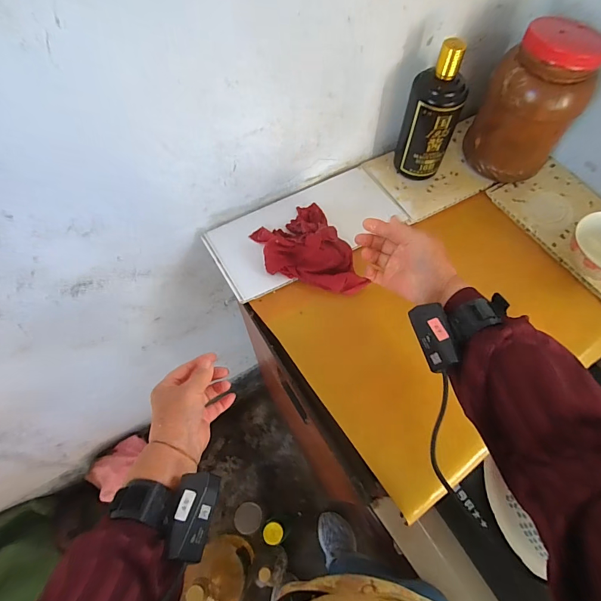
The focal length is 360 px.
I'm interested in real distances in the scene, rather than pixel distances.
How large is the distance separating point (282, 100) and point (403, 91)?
8.80 inches

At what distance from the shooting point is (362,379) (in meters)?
0.476

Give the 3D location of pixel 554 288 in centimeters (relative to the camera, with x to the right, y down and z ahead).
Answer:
(39.0, -1.6, 52.5)

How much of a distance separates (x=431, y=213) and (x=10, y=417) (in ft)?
2.702

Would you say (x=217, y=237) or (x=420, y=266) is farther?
(x=217, y=237)

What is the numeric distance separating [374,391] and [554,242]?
38.3cm

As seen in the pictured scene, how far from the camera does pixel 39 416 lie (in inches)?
28.24

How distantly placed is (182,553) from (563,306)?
1.890ft

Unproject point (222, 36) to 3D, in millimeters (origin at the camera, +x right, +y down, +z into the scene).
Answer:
(-77, -268, 384)

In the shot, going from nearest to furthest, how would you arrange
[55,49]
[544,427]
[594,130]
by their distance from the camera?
[544,427] < [55,49] < [594,130]

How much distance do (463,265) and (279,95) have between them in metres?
0.360

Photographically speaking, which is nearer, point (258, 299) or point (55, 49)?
point (55, 49)

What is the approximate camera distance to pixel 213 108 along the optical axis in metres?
0.438

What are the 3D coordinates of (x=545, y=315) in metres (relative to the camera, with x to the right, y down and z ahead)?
(0.371, 0.024, 0.517)

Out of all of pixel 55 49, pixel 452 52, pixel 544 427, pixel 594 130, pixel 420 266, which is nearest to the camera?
pixel 544 427

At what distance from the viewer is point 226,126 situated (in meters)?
0.462

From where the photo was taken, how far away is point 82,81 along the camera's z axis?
13.97 inches

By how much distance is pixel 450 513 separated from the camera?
1.724 feet

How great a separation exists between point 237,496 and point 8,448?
2.250ft

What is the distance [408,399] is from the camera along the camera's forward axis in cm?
45.9

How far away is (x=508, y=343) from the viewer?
1.095 ft

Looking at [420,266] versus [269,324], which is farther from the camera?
[269,324]

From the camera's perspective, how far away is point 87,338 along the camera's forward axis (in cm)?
63.0
